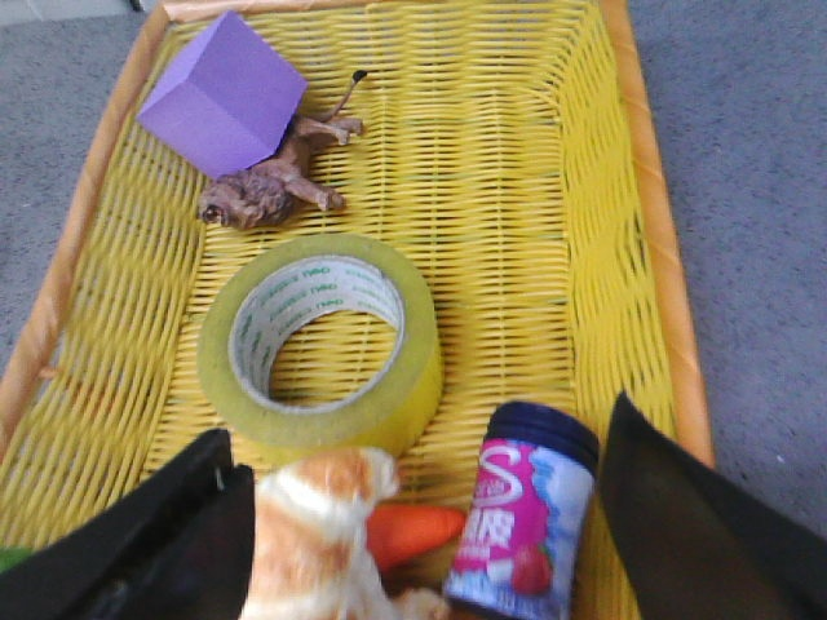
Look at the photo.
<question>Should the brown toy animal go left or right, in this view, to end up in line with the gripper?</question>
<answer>right</answer>
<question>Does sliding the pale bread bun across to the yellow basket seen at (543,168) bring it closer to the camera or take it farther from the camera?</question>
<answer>farther</answer>
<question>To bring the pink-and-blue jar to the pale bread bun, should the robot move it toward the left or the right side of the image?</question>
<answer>left</answer>
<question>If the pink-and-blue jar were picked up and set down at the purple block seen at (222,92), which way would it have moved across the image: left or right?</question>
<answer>left</answer>
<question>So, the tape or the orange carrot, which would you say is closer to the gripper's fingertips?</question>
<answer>the orange carrot</answer>
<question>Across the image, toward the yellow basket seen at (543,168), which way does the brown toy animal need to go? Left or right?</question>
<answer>right</answer>
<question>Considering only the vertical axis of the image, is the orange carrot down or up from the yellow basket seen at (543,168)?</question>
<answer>down</answer>
